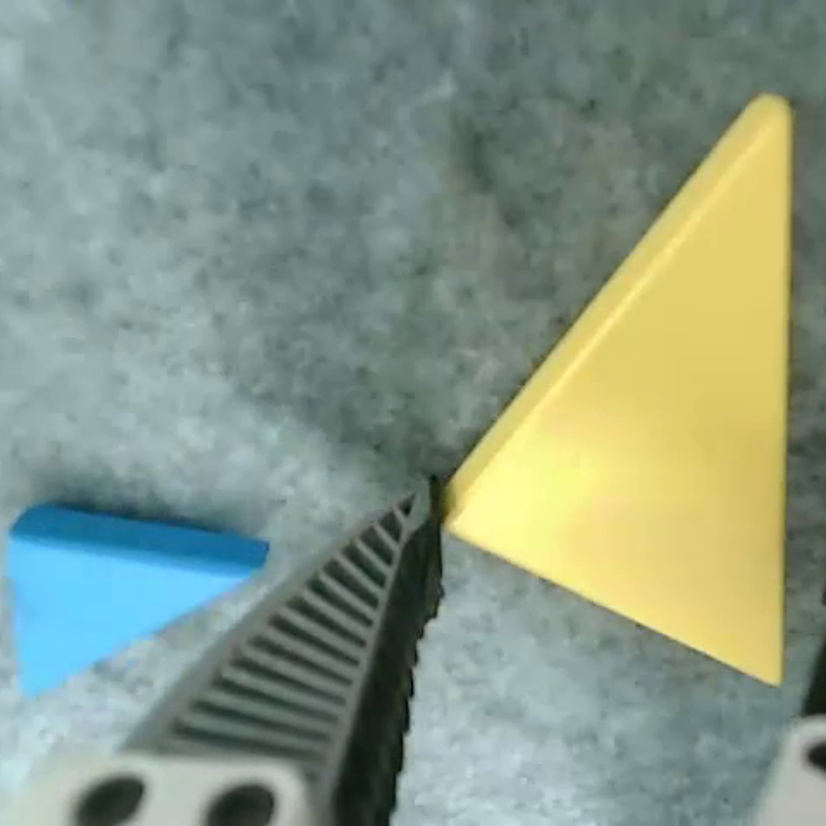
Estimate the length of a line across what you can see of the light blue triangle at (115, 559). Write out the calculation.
Actual size ≈ 1.9 cm
Edges: (89, 510), (153, 632)
Size in pixels = √((153 − 89)² + (632 − 510)²) = 138 px
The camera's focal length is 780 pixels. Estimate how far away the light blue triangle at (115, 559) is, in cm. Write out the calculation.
Depth = focal length × actual size ÷ size in pixels = 780 × 1.9 ÷ 138 = 10.7 cm
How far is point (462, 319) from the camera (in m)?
0.10
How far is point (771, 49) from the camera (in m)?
0.08
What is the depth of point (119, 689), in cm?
13.0
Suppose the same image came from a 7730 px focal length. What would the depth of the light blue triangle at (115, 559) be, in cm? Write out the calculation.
Depth = focal length × actual size ÷ size in pixels = 7730 × 1.9 ÷ 138 = 106.4 cm
